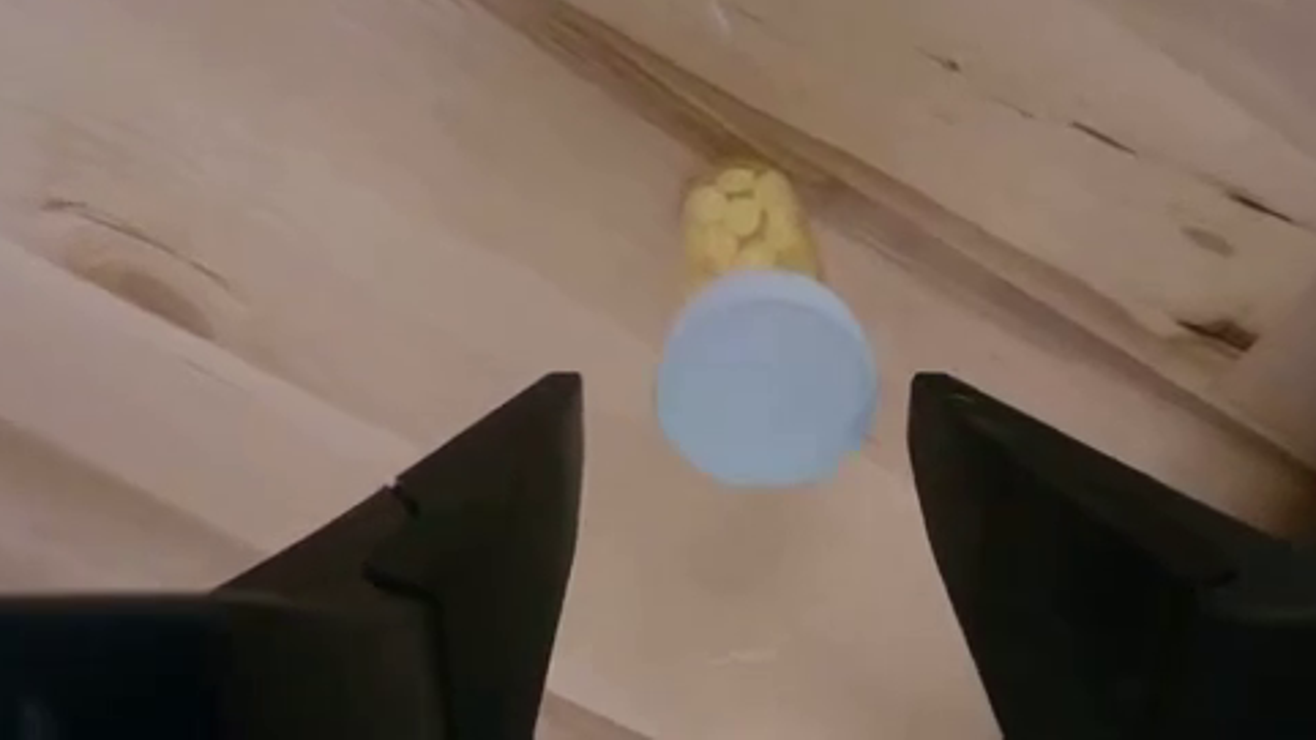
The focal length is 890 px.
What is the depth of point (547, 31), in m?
0.15
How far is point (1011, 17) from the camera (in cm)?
14.6
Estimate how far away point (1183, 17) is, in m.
0.14
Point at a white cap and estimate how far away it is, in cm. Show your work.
Position in the image: (768, 359)
Edge pixels: (659, 378), (875, 378)
Size in the image = 875 - 659 = 216 px
Physical size ≈ 2.5 cm
Distance from the camera = focal length × physical size / size in the image = 890 × 2.5 / 216 = 10.3 cm
